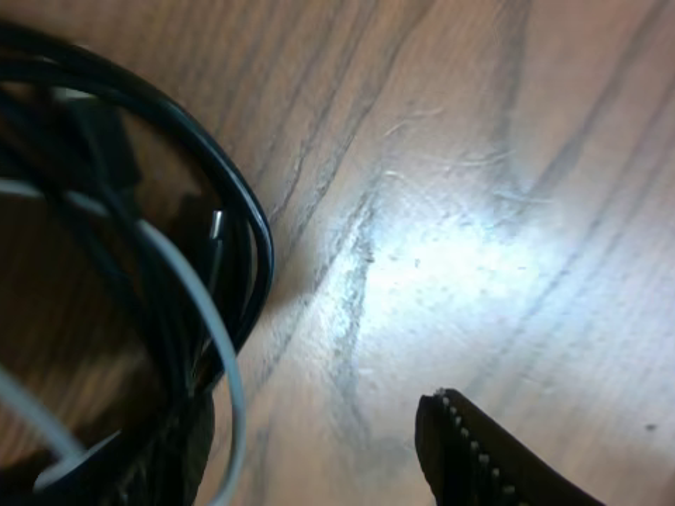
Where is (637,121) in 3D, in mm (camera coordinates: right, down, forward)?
(98, -43, 153)

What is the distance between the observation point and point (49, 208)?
0.357 ft

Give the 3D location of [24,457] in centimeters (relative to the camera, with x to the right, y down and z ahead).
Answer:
(-8.7, 5.7, 12.2)

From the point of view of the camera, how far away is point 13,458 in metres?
0.122

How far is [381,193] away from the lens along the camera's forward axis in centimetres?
13.3

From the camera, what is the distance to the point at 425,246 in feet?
0.465

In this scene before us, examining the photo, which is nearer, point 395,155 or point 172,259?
point 172,259

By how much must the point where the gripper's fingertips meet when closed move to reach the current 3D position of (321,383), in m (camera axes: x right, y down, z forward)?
(0.000, 0.007, 0.048)

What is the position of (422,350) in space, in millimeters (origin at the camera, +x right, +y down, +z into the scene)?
(28, 32, 151)

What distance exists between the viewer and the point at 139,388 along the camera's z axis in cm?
12.7

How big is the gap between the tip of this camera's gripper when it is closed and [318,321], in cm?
4.5

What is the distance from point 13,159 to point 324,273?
3.24 inches

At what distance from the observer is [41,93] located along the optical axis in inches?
3.86

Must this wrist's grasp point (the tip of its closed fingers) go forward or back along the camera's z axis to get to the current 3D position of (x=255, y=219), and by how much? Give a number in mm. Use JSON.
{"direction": "forward", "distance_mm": 18}

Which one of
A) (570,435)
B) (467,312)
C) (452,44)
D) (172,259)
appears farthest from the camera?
(570,435)

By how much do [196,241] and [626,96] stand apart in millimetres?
141

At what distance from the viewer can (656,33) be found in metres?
0.146

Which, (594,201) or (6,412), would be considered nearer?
(6,412)

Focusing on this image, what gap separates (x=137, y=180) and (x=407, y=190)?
7.4 cm

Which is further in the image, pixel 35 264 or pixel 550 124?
pixel 550 124

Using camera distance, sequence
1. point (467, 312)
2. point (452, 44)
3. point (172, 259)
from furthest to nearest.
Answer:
point (467, 312)
point (452, 44)
point (172, 259)

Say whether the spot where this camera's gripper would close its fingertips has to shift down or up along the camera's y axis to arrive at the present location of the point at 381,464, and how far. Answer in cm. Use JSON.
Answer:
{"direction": "down", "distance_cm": 3.9}

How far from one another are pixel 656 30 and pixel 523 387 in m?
0.124

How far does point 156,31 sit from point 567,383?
0.177 m

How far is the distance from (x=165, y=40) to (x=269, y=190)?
1.74 inches

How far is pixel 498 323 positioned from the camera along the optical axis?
15.7 cm

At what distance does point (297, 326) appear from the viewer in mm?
136
